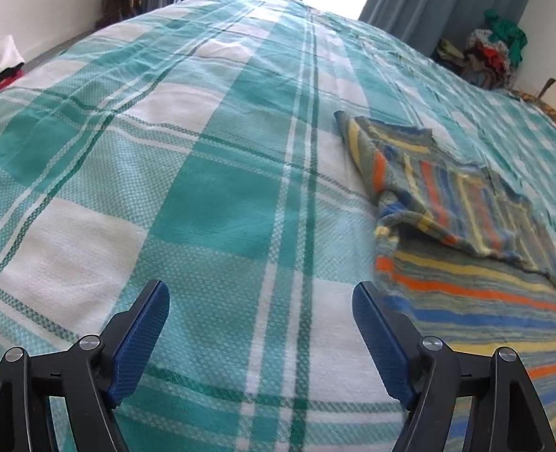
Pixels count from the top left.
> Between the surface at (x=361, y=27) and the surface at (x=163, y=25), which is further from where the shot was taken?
the surface at (x=361, y=27)
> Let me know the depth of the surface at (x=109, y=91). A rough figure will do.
22 centimeters
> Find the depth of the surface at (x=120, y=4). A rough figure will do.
140 centimeters
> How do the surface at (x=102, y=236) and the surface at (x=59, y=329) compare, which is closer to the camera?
the surface at (x=59, y=329)
